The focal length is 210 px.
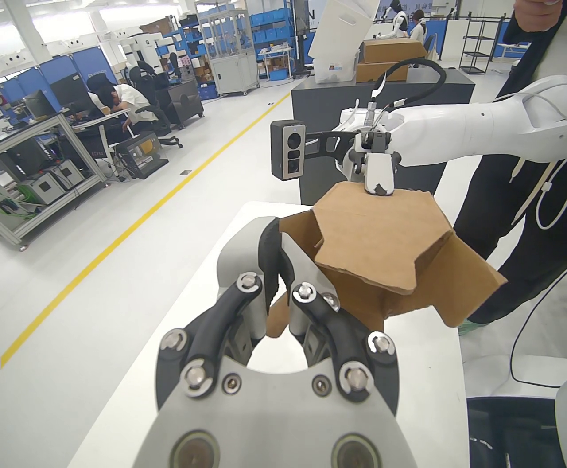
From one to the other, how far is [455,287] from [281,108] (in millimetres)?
4397

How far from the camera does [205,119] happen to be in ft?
13.350

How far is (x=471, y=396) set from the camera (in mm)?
547

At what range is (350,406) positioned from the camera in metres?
0.052

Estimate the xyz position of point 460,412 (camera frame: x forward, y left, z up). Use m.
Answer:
(0.288, -0.279, -0.268)

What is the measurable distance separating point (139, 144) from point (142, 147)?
0.052 meters

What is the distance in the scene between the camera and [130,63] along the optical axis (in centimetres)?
308.7

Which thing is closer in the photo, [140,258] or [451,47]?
[140,258]

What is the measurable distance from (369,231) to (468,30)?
291.24 inches

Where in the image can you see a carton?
(376, 239)

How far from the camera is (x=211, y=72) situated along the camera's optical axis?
5003 millimetres

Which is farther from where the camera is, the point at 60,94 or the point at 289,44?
the point at 289,44

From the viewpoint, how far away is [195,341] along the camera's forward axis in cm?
6.7

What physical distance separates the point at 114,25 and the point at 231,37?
297.4 cm

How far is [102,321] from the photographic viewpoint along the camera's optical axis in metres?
1.259

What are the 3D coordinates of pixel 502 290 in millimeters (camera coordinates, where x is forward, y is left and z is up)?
(744, -863, -205)

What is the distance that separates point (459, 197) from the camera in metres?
1.609

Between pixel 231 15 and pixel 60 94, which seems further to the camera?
pixel 231 15
